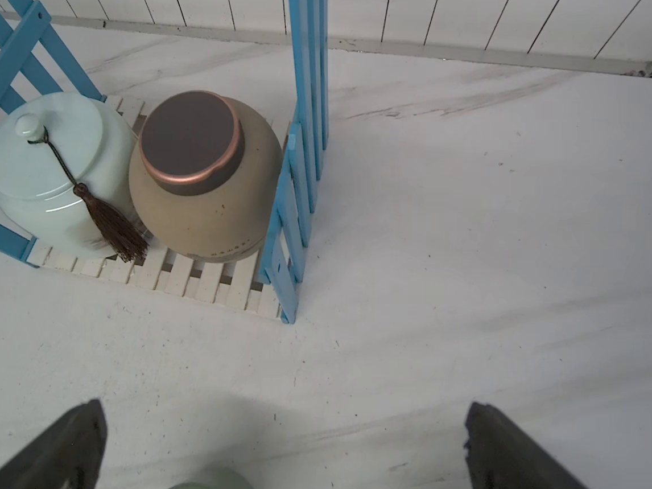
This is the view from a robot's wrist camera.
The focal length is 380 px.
left shift needed to align gripper with the brown jar?
Answer:
yes
The lid at <27, 176> — left of the gripper or not?
Answer:
yes
The tassel at <118, 230>, relative to the gripper: left side or right side?
Answer:
Looks like left.
